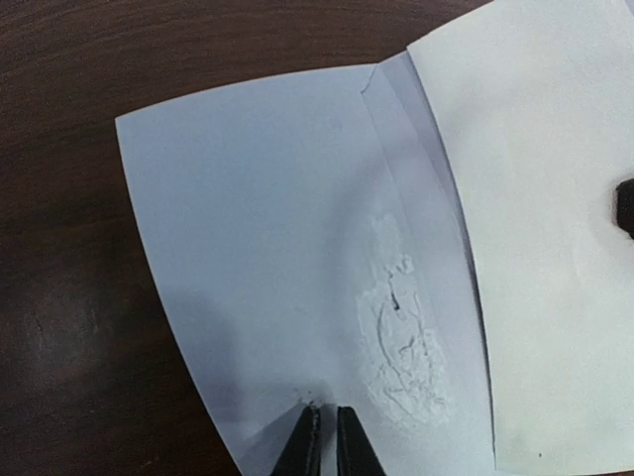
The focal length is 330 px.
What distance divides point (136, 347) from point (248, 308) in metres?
0.036

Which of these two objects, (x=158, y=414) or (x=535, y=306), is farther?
(x=535, y=306)

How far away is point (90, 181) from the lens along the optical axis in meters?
0.089

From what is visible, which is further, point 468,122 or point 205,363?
point 468,122

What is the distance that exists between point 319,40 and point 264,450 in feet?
0.518

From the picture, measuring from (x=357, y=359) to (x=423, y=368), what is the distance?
2.6 cm

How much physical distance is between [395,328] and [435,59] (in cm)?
10.8

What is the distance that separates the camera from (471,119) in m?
0.115

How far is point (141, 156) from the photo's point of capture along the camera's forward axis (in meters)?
0.095

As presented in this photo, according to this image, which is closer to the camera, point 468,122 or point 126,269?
point 126,269

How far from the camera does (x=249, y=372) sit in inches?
3.64

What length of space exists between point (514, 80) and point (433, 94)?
0.037 meters

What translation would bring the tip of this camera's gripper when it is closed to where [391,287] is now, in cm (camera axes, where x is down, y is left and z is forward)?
(-4.0, -2.1, 1.8)

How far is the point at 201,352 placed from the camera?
0.295ft

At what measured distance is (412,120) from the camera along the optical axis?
130mm

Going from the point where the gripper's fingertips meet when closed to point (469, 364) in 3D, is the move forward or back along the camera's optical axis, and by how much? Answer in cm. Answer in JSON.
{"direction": "forward", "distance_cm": 2.3}

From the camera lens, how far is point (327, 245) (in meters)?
0.107

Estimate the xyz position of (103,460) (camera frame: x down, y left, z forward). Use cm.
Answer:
(6.5, 6.8, 7.3)

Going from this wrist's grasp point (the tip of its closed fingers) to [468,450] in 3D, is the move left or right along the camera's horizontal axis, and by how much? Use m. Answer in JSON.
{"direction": "right", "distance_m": 0.056}

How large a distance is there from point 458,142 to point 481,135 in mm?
11

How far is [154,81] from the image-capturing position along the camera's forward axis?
3.99 inches

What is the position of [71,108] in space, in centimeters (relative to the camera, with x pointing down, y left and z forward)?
(-5.1, 9.2, 9.0)

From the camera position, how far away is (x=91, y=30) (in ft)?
0.318

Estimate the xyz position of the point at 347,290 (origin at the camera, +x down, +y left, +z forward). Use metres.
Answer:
(0.013, -0.007, 0.106)

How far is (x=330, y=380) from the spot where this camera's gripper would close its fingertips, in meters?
0.013
